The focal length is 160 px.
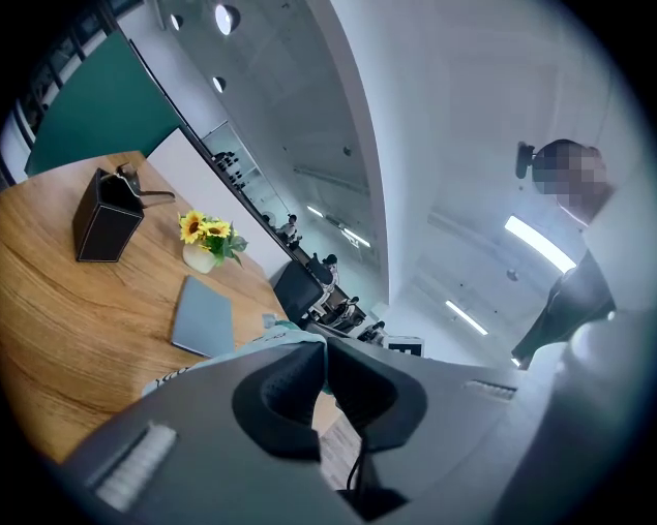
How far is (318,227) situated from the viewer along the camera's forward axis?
5.29m

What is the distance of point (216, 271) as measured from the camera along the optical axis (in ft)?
1.65

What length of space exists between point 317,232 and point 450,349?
538.7cm

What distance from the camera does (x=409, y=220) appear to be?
242.5 cm

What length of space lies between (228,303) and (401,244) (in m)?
2.90

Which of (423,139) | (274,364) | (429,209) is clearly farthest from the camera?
(429,209)

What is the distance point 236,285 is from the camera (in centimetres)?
57.0

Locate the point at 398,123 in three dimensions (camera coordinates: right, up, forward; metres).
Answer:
(0.714, 1.414, 1.185)

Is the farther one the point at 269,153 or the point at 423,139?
the point at 269,153

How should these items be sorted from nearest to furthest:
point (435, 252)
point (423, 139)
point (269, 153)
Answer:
point (423, 139)
point (435, 252)
point (269, 153)

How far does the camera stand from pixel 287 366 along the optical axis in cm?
6.7

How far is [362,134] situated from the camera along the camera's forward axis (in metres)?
1.20

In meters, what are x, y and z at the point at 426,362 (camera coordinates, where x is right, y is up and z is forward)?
(0.048, -0.049, 0.062)

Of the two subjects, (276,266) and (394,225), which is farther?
(394,225)

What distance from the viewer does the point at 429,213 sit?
2.67 metres

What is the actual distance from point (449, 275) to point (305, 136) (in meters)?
4.87

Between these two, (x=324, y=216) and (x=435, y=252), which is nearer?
(x=435, y=252)

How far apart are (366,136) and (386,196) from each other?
725mm

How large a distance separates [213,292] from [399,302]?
471.9 centimetres

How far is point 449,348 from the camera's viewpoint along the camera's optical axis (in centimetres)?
323.4

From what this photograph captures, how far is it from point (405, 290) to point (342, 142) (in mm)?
4219

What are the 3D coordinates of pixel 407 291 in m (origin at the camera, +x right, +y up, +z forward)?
(2.363, -0.892, 4.366)

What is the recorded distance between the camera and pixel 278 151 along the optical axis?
4328mm
